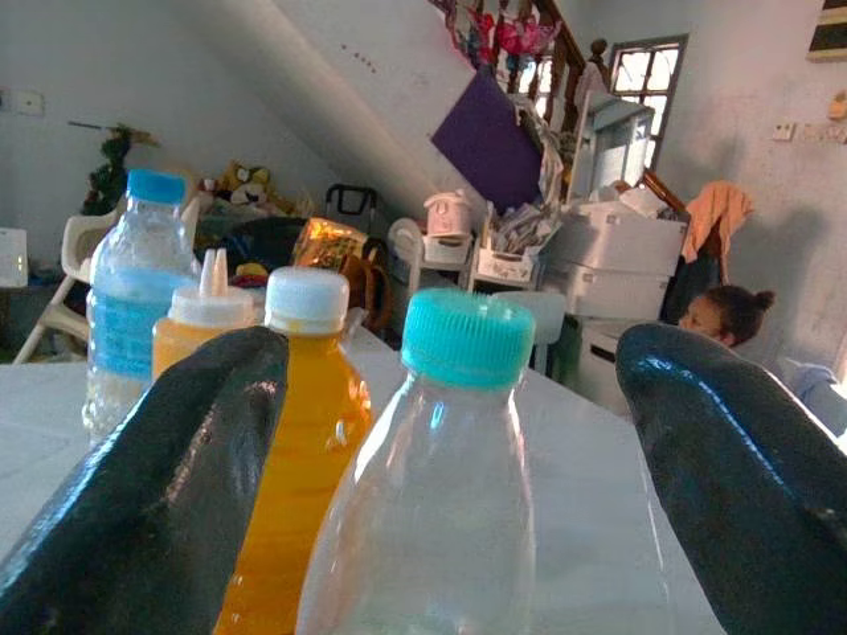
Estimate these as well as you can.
Quick check: width of the ribbed teal cap at <466, 340>? Roughly is fine.
=> 3 centimetres or so.
